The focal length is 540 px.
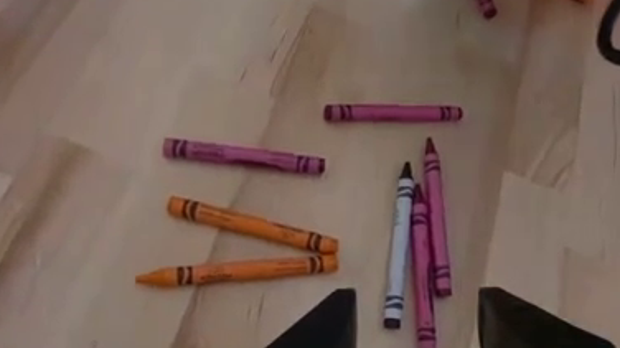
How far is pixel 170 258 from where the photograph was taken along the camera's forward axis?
0.26 m

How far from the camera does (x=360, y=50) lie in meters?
0.33

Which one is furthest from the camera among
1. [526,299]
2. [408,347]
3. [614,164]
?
[614,164]

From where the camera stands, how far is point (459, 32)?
13.66 inches

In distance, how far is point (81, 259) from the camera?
248 mm

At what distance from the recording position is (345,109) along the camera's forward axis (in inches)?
11.85

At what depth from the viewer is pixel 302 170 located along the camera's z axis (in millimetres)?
280

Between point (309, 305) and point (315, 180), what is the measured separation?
66 millimetres

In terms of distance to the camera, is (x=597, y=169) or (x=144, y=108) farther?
(x=597, y=169)

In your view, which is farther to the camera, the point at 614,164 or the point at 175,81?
the point at 614,164

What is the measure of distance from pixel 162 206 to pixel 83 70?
82mm

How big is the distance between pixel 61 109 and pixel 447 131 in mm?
203

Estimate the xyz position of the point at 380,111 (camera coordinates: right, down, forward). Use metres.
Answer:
(0.040, -0.035, 0.304)

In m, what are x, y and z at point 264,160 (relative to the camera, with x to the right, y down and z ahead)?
(-0.022, -0.006, 0.277)

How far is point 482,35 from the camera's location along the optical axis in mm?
350

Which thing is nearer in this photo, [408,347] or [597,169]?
[408,347]

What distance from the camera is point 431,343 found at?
0.25 m

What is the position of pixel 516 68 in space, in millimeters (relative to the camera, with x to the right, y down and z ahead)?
(136, -69, 344)

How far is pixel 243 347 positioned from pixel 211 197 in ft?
0.25

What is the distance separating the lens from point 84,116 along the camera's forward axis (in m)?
0.28

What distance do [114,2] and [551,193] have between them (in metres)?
0.27

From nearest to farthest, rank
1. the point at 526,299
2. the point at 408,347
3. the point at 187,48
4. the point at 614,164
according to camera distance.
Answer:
the point at 408,347 < the point at 526,299 < the point at 187,48 < the point at 614,164

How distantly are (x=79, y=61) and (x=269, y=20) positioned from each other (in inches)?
4.04
